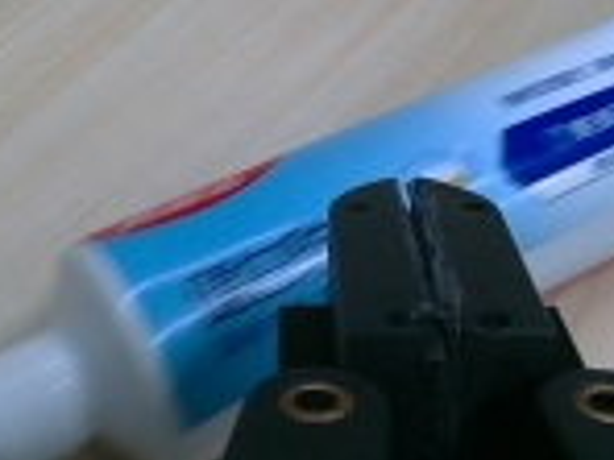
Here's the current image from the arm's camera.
Operator: Camera-to-white-and-blue toothpaste tube at pixel (458, 138) range?
[1] 1.443 metres
[2] 0.155 metres
[3] 0.685 metres
[4] 0.326 metres
Robot: 2
Operator: From this vantage point, how far off is the spot at pixel (163, 433)?
[1] 0.249 metres
[2] 0.123 metres
Robot: 2
Operator: Depth difference? the spot at pixel (304, 39) vs. the spot at pixel (595, 428).
[1] 0.132 metres
[2] 0.286 metres
Robot: 1
Operator: What's the distance from my viewpoint to the spot at pixel (143, 151)?
[1] 0.086 metres
[2] 0.179 metres
Robot: 2
Operator: Can you estimate how far the spot at pixel (599, 55) is from the white-and-blue toothpaste tube at pixel (458, 138)?
[1] 0.041 metres
[2] 0.024 metres
Robot: 1
